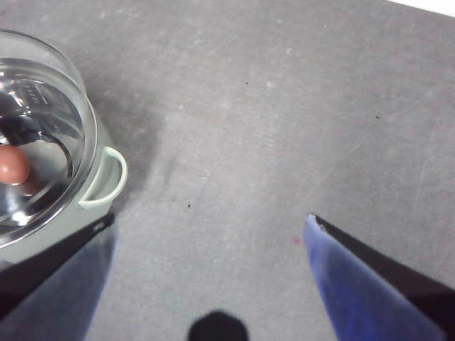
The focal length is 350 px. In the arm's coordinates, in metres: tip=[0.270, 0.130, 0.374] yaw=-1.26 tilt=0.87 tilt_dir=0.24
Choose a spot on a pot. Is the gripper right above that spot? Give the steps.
Pot: pixel (90, 194)
Going straight down, the gripper lands at: (185, 308)
Error right in the image ≈ -0.111 m
Error up in the image ≈ 0.101 m
Image right, in the arm's axes = (cos(yaw), sin(yaw)) = (cos(-1.26), sin(-1.26)) = (0.306, -0.952)
Image up, in the arm's axes = (-sin(yaw), cos(yaw)) = (0.952, 0.306)
Move = error right × image right + error up × image up = -0.111 × (0.306, -0.952) + 0.101 × (0.952, 0.306) = (0.062, 0.137) m
Goal = tip + move = (0.270, 0.130) + (0.062, 0.137) = (0.332, 0.267) m
Distance to move = √(0.062² + 0.137²) = 0.150 m
Lined up (within 0.02 m)? 0.150 ≥ 0.02, so no
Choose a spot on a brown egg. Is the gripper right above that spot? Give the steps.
Brown egg: pixel (8, 164)
Going straight down, the gripper lands at: (185, 308)
Error right in the image ≈ -0.217 m
Error up in the image ≈ 0.144 m
Image right, in the arm's axes = (cos(yaw), sin(yaw)) = (cos(-1.26), sin(-1.26)) = (0.306, -0.952)
Image up, in the arm's axes = (-sin(yaw), cos(yaw)) = (0.952, 0.306)
Move = error right × image right + error up × image up = -0.217 × (0.306, -0.952) + 0.144 × (0.952, 0.306) = (0.071, 0.251) m
Goal = tip + move = (0.270, 0.130) + (0.071, 0.251) = (0.341, 0.381) m
Distance to move = √(0.071² + 0.251²) = 0.261 m
Lined up (within 0.02 m)? 0.261 ≥ 0.02, so no
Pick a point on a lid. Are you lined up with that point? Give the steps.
Lid: pixel (28, 124)
Going straight down, the gripper lands at: (185, 308)
Error right in the image ≈ -0.229 m
Error up in the image ≈ 0.225 m
Image right, in the arm's axes = (cos(yaw), sin(yaw)) = (cos(-1.26), sin(-1.26)) = (0.306, -0.952)
Image up, in the arm's axes = (-sin(yaw), cos(yaw)) = (0.952, 0.306)
Move = error right × image right + error up × image up = -0.229 × (0.306, -0.952) + 0.225 × (0.952, 0.306) = (0.144, 0.287) m
Goal = tip + move = (0.270, 0.130) + (0.144, 0.287) = (0.414, 0.417) m
Distance to move = √(0.144² + 0.287²) = 0.321 m
Lined up (within 0.02 m)? 0.321 ≥ 0.02, so no
